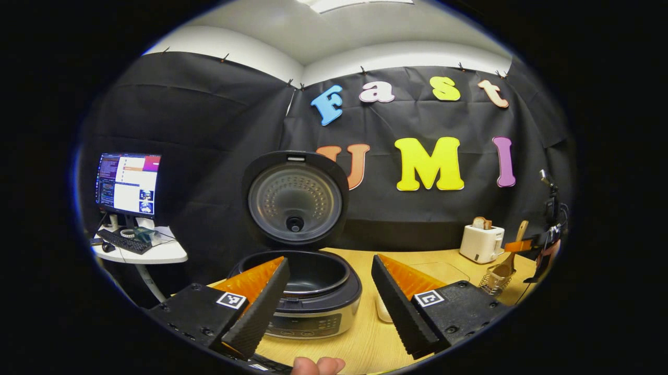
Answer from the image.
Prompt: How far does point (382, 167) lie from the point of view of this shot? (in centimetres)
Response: about 75.1 centimetres

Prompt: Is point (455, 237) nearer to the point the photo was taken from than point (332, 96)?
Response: yes

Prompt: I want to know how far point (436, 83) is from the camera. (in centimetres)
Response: about 60.1 centimetres

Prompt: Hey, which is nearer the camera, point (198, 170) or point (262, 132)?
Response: point (198, 170)

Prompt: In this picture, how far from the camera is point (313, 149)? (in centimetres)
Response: about 94.8 centimetres

